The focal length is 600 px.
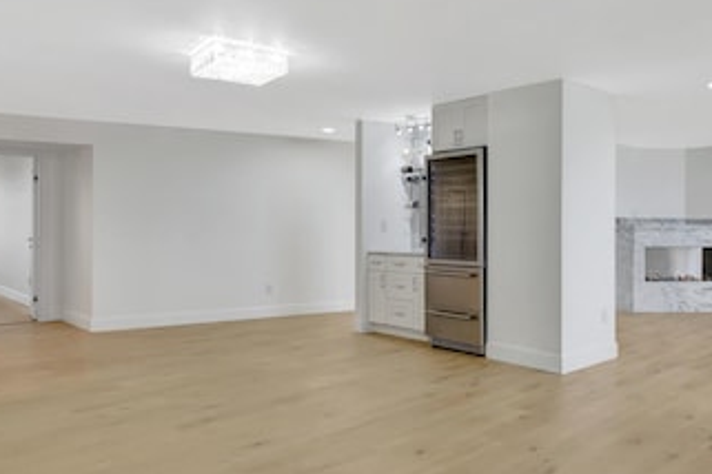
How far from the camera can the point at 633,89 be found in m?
4.85

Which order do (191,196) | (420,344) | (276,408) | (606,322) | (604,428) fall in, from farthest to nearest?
(191,196)
(420,344)
(606,322)
(276,408)
(604,428)

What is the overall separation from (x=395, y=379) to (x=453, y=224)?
1704 millimetres

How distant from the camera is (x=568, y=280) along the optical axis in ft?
15.3

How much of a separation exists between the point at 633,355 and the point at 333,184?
4929 millimetres

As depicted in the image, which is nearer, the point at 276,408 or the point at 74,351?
the point at 276,408

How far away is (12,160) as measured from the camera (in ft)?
35.8

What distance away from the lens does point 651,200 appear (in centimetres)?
885

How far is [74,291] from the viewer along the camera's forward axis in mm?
8184

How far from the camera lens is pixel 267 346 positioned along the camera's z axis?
20.9 feet

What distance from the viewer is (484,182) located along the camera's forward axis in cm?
533

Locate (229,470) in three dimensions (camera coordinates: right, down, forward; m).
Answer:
(-0.59, 1.16, 3.18)

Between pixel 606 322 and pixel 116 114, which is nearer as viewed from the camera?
pixel 606 322

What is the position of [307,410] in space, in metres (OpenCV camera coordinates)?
(-0.28, 1.15, 4.10)

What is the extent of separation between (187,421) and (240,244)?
4.44 m

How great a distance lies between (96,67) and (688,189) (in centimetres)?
827

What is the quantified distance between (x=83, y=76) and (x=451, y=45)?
10.2 feet

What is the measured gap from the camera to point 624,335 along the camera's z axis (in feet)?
20.5

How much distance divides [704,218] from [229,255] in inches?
275

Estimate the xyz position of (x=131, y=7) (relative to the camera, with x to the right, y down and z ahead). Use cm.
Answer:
(-115, -123, 346)

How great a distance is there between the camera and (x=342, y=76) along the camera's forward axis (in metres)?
4.82

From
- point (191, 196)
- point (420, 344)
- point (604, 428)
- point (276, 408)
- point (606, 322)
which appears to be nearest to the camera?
point (604, 428)

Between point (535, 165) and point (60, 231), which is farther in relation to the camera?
point (60, 231)
